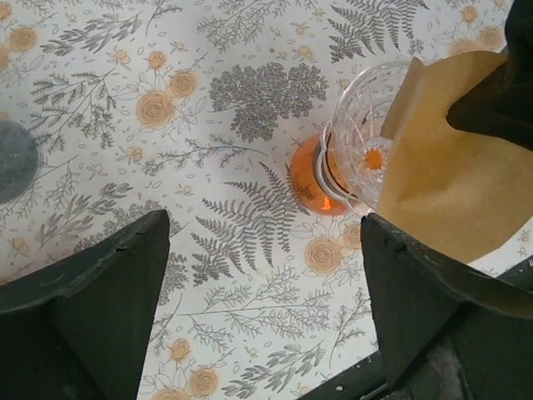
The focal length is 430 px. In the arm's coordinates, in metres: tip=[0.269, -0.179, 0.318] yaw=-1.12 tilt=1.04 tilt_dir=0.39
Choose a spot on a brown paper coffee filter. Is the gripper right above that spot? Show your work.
Brown paper coffee filter: pixel (460, 192)
Where the gripper would land: (231, 232)
Error right in the image ≈ 0.112 m
Error up in the image ≈ 0.019 m
Image right, in the arm's axes = (cos(yaw), sin(yaw)) = (cos(-1.12), sin(-1.12)) = (0.436, -0.900)
Image up, in the arm's axes = (-sin(yaw), cos(yaw)) = (0.900, 0.436)
Move = error right × image right + error up × image up = 0.112 × (0.436, -0.900) + 0.019 × (0.900, 0.436) = (0.066, -0.093) m
Goal = tip + move = (0.269, -0.179) + (0.066, -0.093) = (0.335, -0.272) m
Length of the move = √(0.066² + (-0.093)²) = 0.114 m
Lined up (within 0.02 m)? 0.114 ≥ 0.02, so no
